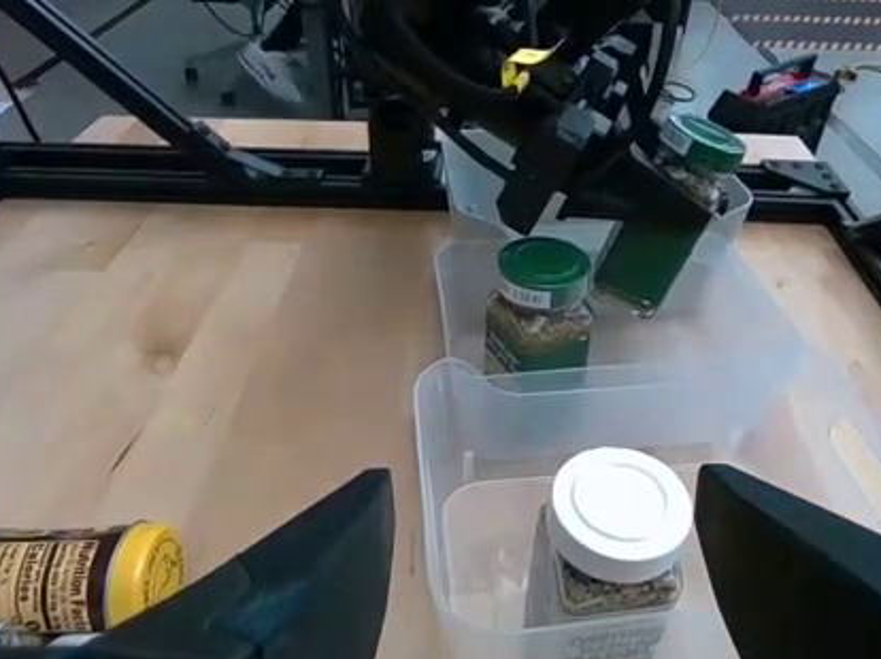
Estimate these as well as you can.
1. From the jaws, how far left or right is the white-lidded spice jar at pixel column 618, row 517? Round it. Say it as you would aloud.
Right: three centimetres.
2. Looking through the gripper camera, what's the vertical distance between the gripper's aim line and the white-lidded spice jar at pixel column 618, row 517? Round it. Say it as you would aloud.
Down: six centimetres.
